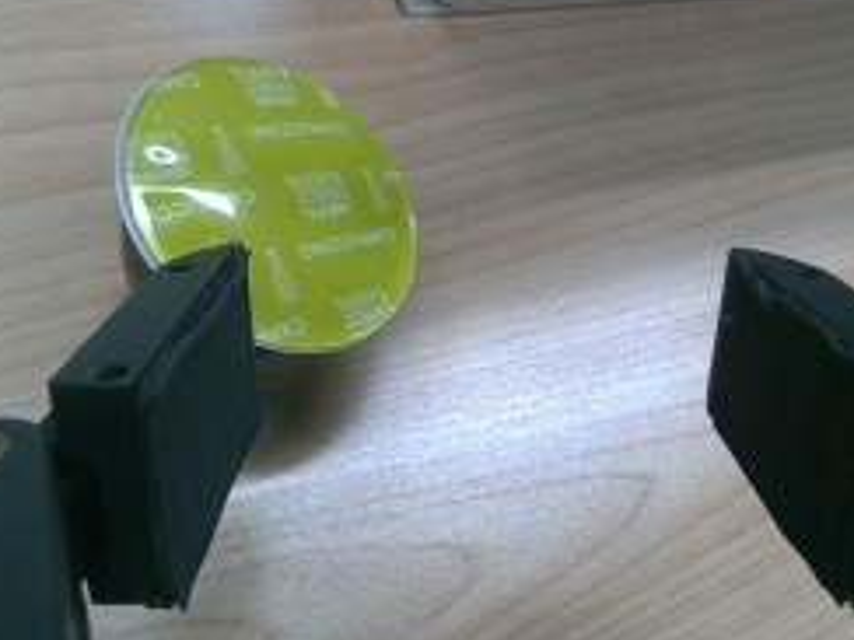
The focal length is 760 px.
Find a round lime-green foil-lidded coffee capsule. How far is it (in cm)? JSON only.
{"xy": [267, 201], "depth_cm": 12.2}
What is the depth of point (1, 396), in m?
0.132
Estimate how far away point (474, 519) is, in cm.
13.8
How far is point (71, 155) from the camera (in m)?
0.162
